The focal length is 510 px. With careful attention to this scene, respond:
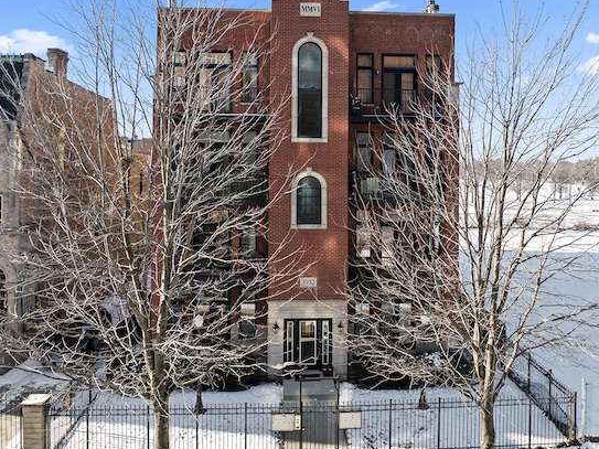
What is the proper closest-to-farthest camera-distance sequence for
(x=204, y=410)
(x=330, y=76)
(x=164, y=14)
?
1. (x=164, y=14)
2. (x=204, y=410)
3. (x=330, y=76)

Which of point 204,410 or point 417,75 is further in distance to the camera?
point 417,75

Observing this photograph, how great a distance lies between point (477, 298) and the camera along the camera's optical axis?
33.6 feet

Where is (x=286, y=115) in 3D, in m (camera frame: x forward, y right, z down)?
(18.52, -0.48, -3.96)

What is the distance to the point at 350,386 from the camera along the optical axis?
60.0 ft

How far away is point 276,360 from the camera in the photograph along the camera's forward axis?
18762 millimetres

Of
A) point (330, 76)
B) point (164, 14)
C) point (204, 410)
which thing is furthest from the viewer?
point (330, 76)

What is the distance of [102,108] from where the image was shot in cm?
1047

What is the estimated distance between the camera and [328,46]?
18.6 meters

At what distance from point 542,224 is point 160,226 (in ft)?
27.5

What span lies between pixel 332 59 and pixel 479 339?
11.9 m

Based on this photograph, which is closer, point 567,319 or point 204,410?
point 567,319

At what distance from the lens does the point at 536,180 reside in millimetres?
9858

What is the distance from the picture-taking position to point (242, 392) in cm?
1783

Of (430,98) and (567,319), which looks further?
(430,98)

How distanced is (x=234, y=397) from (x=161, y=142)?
10588mm

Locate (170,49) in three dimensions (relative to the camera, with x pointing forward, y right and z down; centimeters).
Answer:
(1071, -270, -367)

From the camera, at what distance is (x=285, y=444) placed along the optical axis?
14.1 metres

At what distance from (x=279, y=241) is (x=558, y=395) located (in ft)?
35.2

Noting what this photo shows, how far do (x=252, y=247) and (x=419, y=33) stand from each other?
10.6 metres

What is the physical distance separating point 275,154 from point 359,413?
9430 millimetres

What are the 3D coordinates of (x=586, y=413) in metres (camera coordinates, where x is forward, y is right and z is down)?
(15.17, 8.51, 5.59)

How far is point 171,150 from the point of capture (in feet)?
31.5
